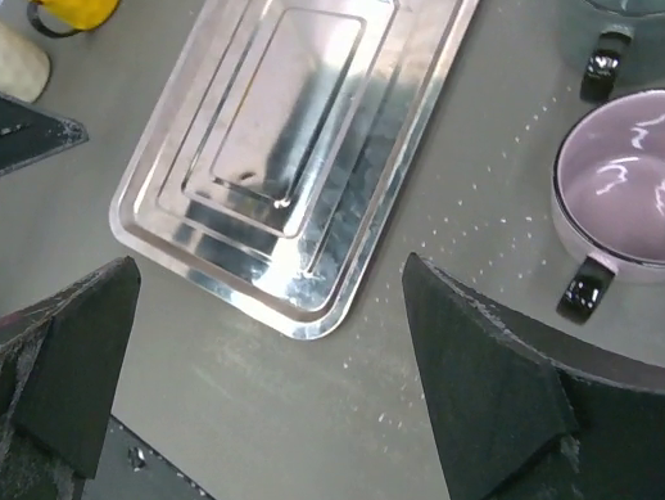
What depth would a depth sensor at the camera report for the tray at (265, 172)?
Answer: About 431 mm
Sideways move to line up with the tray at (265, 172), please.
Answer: Left 11 mm
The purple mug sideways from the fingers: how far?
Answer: Right 221 mm
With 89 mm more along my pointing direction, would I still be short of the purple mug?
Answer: Yes
